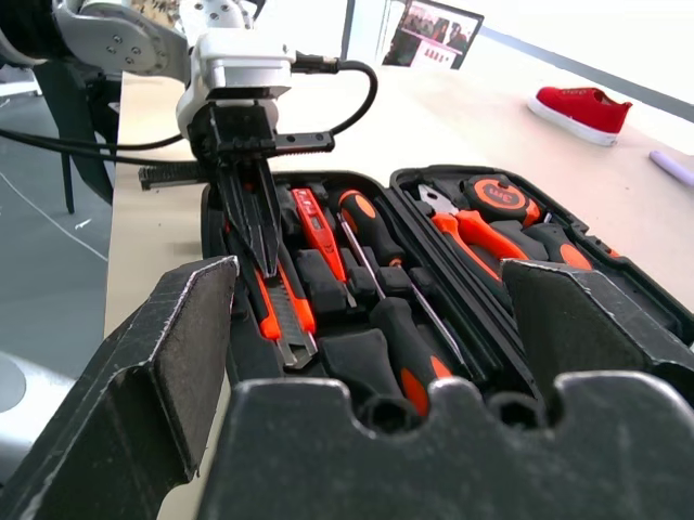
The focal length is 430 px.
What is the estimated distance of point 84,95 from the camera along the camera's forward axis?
3.063 feet

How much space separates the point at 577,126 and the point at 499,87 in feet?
0.708

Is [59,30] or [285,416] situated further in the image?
[59,30]

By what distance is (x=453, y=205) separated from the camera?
0.346m

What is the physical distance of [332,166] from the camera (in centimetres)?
42.5

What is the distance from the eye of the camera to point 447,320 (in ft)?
0.806

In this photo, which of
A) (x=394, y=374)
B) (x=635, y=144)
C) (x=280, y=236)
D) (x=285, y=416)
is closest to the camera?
(x=285, y=416)

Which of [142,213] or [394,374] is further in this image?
[142,213]

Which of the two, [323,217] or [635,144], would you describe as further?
[635,144]

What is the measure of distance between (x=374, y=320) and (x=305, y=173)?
14.9 centimetres

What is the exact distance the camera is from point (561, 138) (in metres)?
0.623

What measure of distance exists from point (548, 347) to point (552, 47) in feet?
3.358

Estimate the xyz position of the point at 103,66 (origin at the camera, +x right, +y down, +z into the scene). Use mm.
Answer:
(-164, -133, 295)

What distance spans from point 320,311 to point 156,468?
174 millimetres

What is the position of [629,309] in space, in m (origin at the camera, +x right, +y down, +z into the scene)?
(0.045, 0.008, 0.066)

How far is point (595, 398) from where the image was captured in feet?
0.163

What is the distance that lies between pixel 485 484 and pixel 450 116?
0.634 m

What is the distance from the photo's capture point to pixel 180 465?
6.7 centimetres

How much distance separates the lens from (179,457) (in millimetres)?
66

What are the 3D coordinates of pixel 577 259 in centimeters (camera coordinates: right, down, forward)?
(16.4, 0.1, 29.5)

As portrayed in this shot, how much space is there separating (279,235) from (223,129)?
69mm

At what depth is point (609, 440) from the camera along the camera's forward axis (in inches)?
1.75

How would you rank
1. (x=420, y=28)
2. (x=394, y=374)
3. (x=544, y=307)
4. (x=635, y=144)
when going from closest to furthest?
1. (x=544, y=307)
2. (x=394, y=374)
3. (x=635, y=144)
4. (x=420, y=28)
